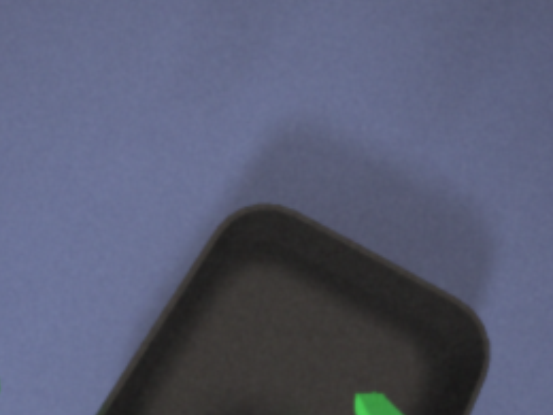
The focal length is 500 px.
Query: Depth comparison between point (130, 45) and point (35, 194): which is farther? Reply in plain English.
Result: Point (130, 45) sits farther back.
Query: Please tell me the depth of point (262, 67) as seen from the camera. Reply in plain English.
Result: Around 28.2 centimeters.
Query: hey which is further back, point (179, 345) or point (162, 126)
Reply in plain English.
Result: Point (162, 126) is further away.
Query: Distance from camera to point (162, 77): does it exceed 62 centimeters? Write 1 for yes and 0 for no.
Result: 0
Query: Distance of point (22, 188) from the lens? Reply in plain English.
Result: The depth is 24.0 centimeters.
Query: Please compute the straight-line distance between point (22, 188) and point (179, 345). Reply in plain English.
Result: It's about 12.1 centimeters.
